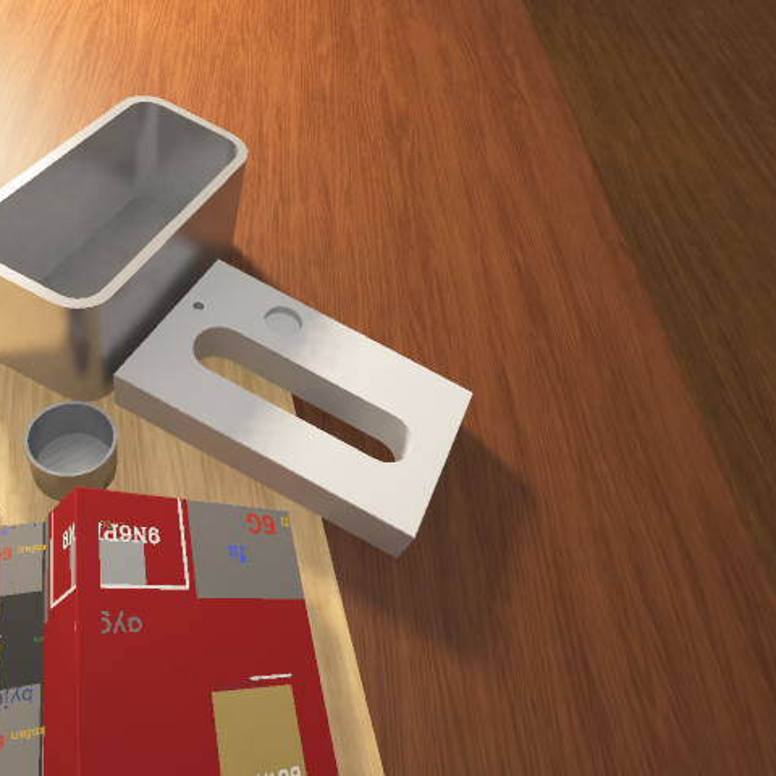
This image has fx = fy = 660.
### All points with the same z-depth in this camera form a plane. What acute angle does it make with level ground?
About 40°.

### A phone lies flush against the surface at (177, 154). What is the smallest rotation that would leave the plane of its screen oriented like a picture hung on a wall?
About 0°.

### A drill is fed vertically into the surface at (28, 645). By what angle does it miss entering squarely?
About 0°.

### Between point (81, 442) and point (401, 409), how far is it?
About 17.0 centimetres.

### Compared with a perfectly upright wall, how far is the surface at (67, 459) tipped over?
About 90°.

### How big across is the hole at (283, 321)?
About 2.2 centimetres.

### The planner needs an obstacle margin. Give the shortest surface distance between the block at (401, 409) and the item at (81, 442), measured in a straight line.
About 2.1 centimetres.

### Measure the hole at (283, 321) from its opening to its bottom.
About 0.6 centimetres.

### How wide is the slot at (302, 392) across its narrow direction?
About 3.2 centimetres.

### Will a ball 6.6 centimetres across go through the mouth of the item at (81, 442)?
No.

